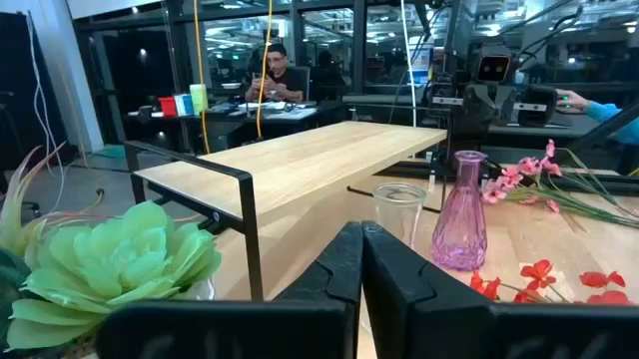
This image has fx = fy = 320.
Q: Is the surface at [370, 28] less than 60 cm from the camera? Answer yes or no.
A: no
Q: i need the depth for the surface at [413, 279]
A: 7 cm
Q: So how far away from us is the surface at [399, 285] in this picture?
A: 6 cm
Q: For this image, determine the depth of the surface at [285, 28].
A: 335 cm
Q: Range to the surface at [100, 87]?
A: 388 cm
